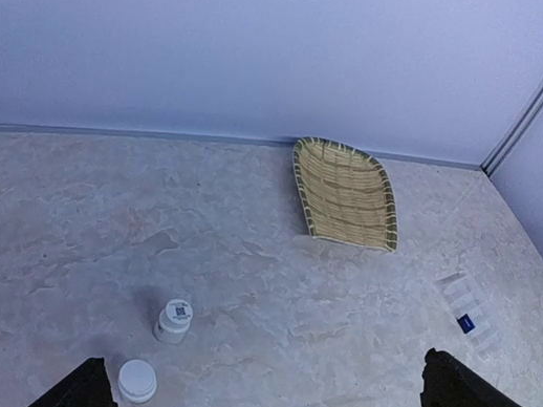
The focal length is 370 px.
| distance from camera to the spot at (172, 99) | 21 in |
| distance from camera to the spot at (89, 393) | 3 in |
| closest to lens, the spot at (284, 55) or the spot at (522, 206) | The spot at (284, 55) |
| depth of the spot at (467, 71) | 25 in |
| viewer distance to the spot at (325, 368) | 15 in |
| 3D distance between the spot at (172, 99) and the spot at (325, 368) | 17 in |
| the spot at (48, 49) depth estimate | 16 in |
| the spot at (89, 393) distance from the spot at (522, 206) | 39 in |
